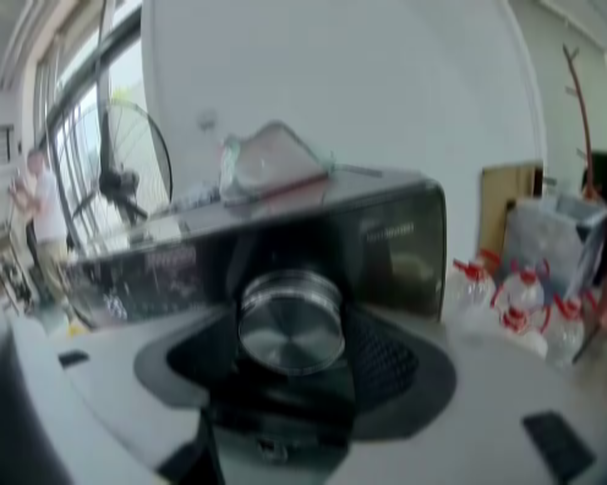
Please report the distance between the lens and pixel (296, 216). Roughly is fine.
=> 4 in
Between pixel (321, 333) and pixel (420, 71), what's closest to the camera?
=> pixel (321, 333)
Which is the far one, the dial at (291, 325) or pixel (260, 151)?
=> pixel (260, 151)
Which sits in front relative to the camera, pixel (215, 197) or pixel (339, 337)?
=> pixel (339, 337)
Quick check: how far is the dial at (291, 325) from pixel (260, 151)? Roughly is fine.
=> 7 in
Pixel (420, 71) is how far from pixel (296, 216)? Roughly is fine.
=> 49 in
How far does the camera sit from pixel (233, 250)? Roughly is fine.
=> 4 in
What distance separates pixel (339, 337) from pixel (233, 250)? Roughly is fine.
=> 3 in
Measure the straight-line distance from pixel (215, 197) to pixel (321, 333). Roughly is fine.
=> 18 in
